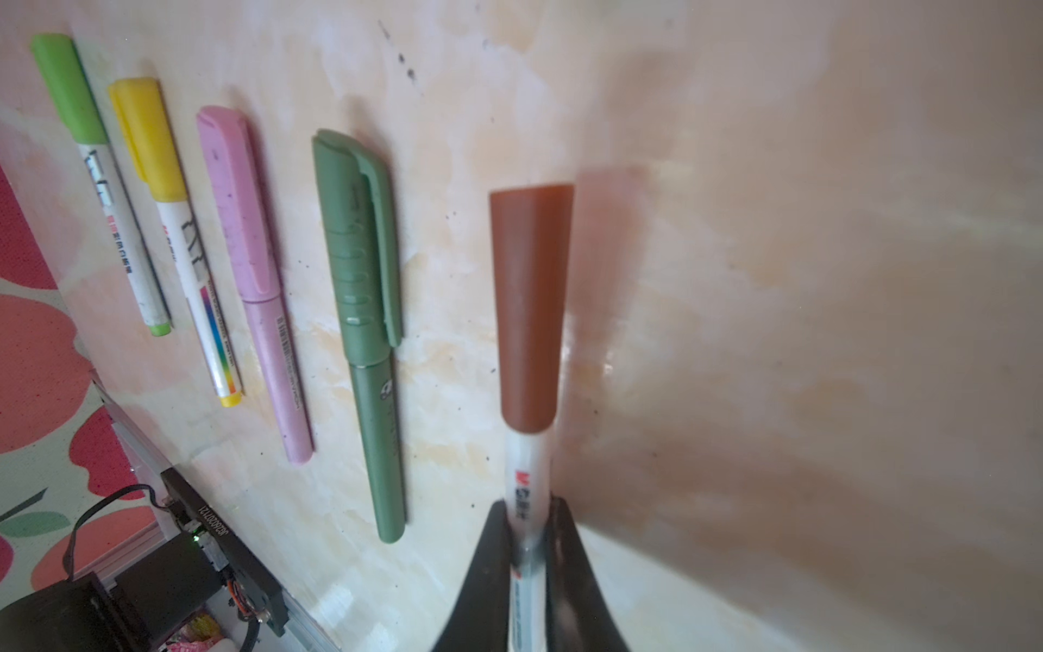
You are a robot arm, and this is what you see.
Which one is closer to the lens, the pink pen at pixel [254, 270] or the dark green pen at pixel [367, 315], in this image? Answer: the dark green pen
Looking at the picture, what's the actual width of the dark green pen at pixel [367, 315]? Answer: about 1.7 centimeters
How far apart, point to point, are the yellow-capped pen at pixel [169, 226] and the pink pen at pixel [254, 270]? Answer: about 6.9 centimeters
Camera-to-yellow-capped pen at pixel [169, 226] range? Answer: about 15.3 centimeters
